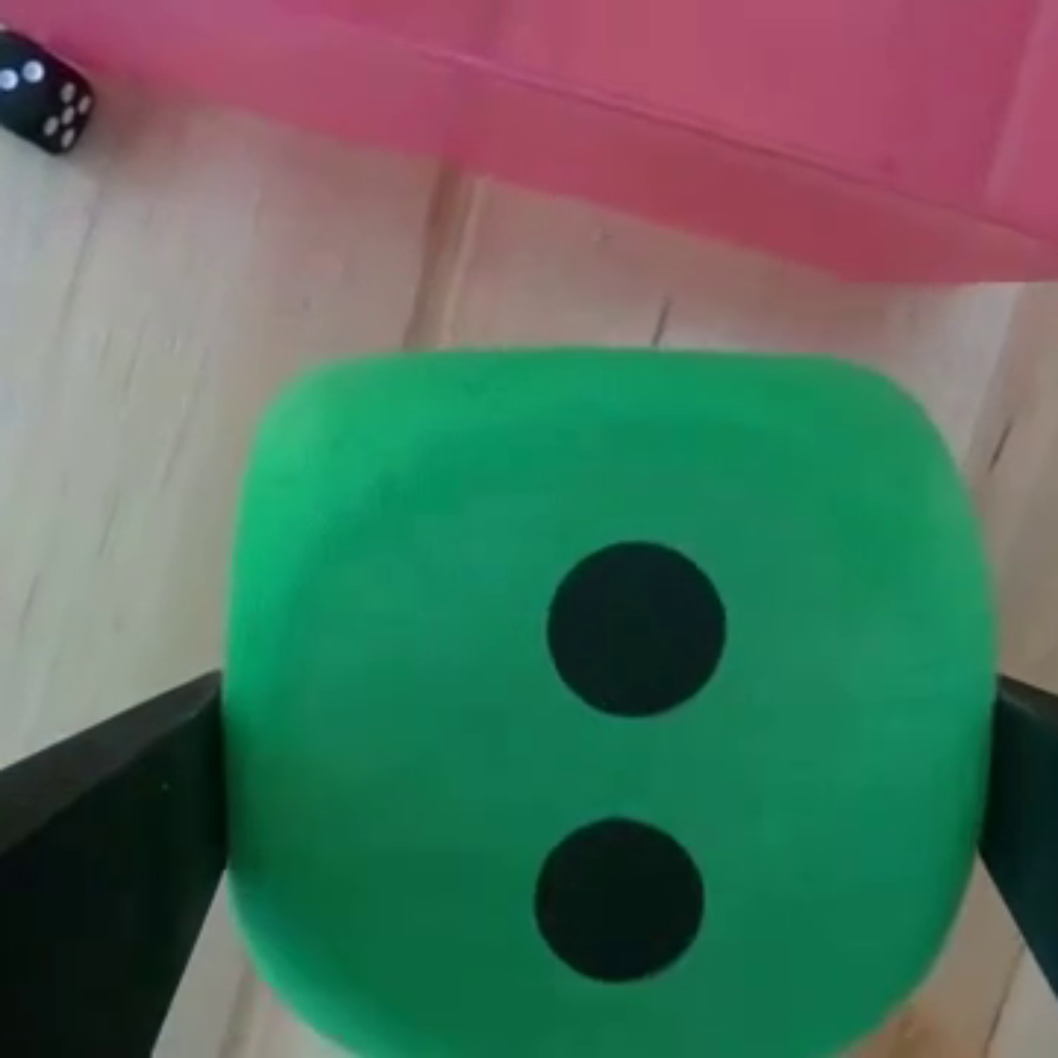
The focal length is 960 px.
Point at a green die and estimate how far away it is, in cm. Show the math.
Location: (609, 709)
Endpoints: (224, 705), (988, 705)
Apparent span = 988 - 224 = 764 px
Real span ≈ 7.6 cm
Depth = focal length · real span / apparent span = 960 · 7.6 / 764 = 9.5 cm
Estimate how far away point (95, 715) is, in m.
0.170
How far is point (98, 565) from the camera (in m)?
0.167
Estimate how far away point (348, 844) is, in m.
0.092
